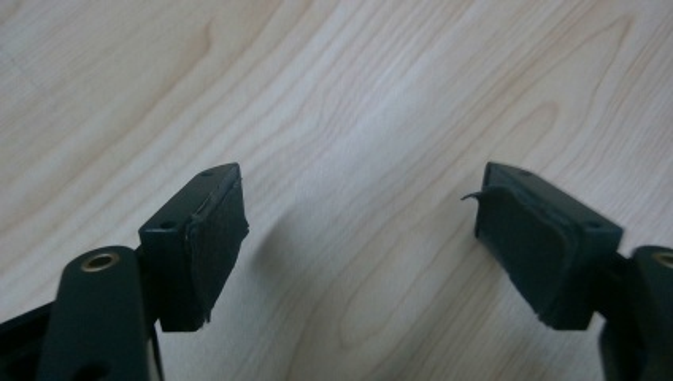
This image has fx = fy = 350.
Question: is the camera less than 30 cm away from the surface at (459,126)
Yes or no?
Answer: yes

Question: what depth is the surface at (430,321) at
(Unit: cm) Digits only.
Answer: 9.7

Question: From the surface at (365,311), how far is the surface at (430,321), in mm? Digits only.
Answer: 19

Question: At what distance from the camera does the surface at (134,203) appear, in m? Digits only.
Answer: 0.122

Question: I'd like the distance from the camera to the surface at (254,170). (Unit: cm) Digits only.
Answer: 12.2

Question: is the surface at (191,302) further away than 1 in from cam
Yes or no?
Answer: yes

